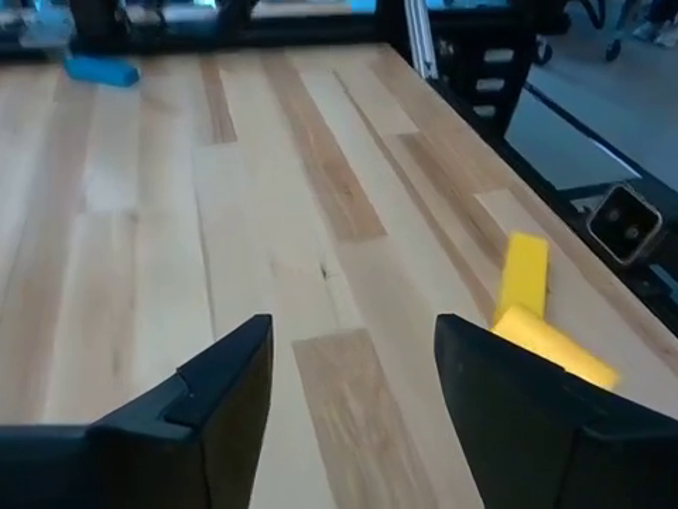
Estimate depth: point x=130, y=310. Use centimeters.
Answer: 26.8
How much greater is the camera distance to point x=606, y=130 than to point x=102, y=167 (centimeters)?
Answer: 178.3
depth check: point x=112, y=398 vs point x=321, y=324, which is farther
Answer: point x=321, y=324
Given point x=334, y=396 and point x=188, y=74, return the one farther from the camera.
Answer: point x=188, y=74
